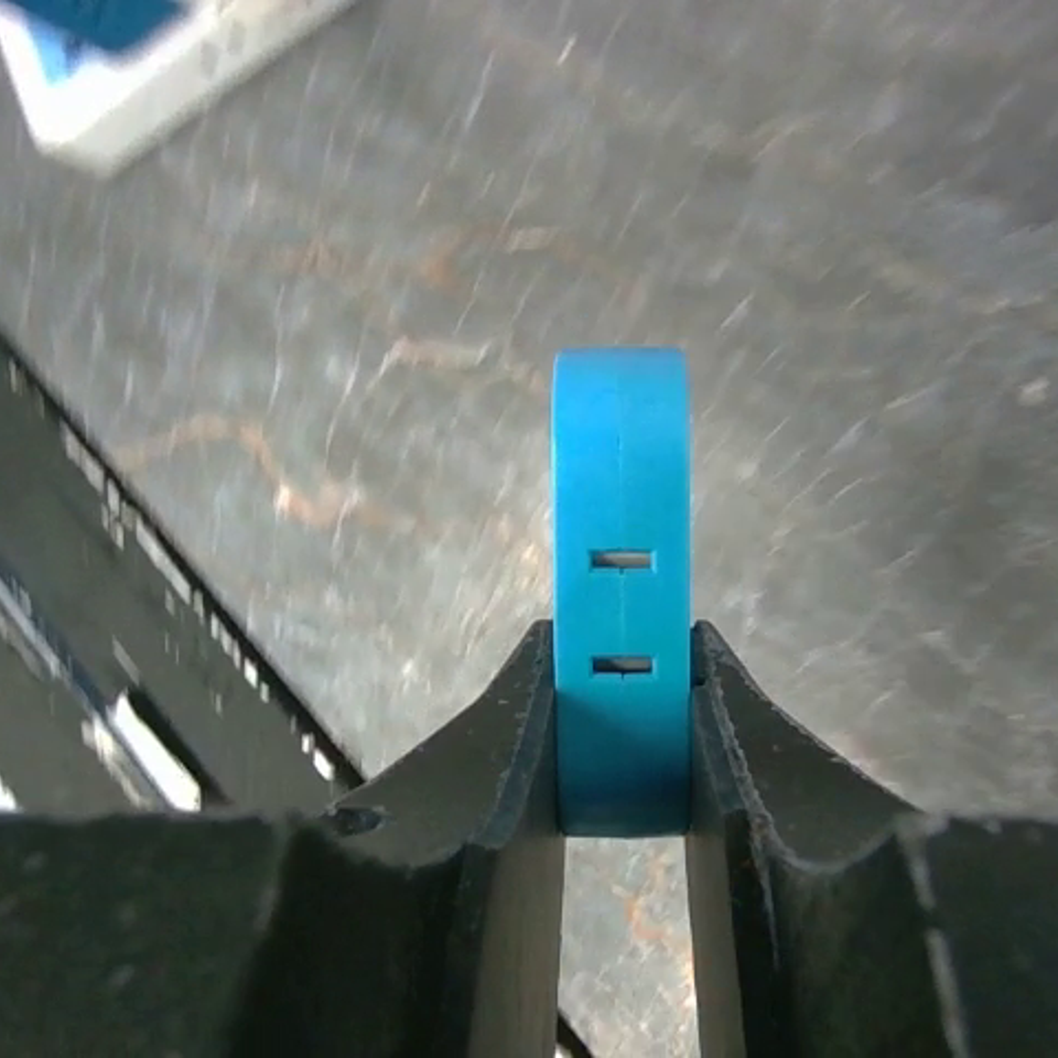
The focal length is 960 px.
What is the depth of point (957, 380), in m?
0.251
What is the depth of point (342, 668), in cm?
31.3
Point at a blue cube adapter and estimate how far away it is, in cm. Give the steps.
Pixel: (618, 386)
Edges: (555, 593), (690, 592)
Size in the image = sqrt((690 - 555)^2 + (593 - 592)^2) = 135 px
Actual size ≈ 1.6 cm
Depth = focal length * actual size / size in the image = 960 * 1.6 / 135 = 11.4 cm
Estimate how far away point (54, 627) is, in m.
0.352
